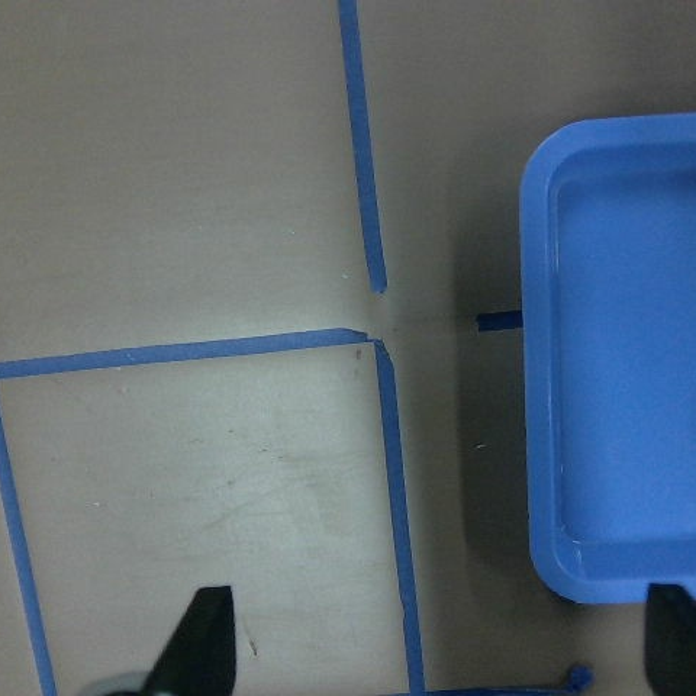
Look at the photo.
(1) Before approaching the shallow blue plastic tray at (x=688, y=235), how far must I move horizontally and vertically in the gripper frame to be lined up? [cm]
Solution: right: 15.3 cm; up: 9.7 cm
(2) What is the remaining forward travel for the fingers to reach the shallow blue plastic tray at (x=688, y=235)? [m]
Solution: about 0.231 m
